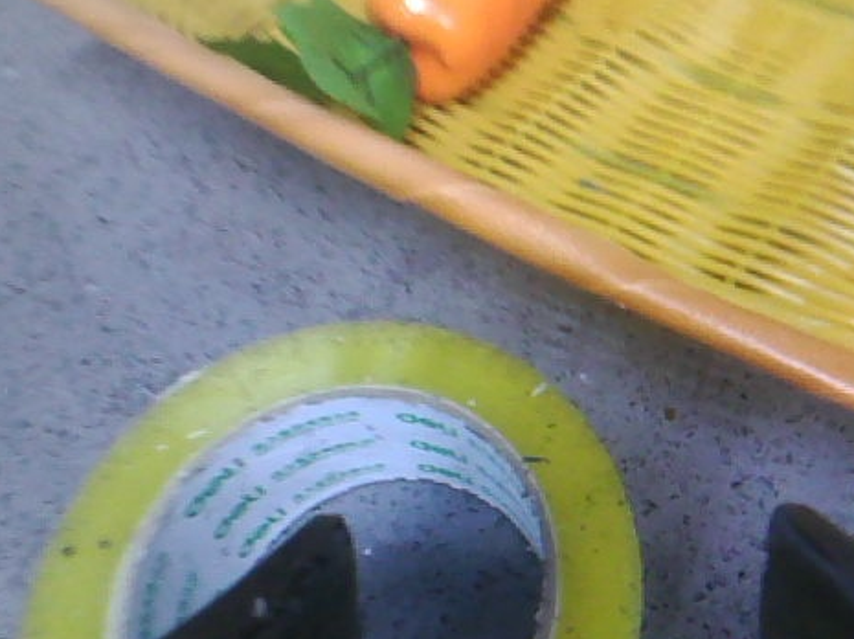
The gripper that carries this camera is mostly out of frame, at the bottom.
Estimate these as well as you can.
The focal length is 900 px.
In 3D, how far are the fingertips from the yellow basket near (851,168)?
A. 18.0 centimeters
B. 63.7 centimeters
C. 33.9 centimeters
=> A
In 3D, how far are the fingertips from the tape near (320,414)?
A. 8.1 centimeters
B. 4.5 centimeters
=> A
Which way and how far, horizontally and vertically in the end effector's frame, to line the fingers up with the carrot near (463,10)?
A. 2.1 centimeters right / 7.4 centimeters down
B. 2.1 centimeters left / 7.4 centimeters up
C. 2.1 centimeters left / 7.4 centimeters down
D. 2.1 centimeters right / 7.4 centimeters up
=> B
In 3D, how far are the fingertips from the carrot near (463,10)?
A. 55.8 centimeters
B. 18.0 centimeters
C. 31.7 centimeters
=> B
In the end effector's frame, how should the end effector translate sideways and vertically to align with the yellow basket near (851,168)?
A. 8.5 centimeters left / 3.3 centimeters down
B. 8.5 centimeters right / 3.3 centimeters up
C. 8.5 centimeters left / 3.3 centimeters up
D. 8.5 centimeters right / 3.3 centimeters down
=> B
